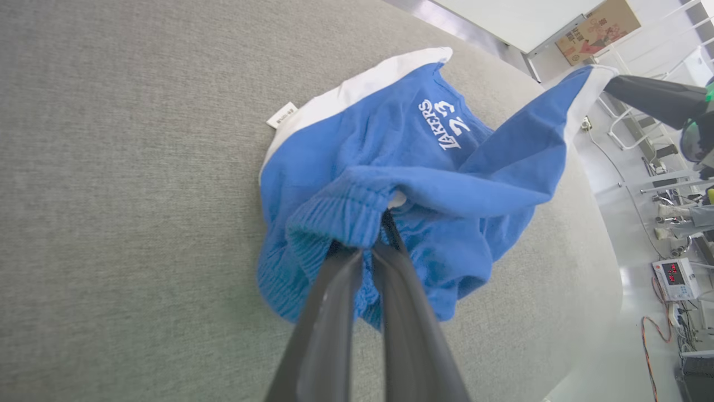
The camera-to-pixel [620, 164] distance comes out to 2.218 m.
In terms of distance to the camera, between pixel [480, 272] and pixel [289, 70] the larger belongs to pixel [289, 70].
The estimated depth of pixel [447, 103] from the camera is 0.282 m.
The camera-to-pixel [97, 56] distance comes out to 0.137 m.
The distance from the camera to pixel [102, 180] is 0.123 m.
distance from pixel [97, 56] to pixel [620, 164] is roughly 3.171 m
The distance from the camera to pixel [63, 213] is 0.112 m.
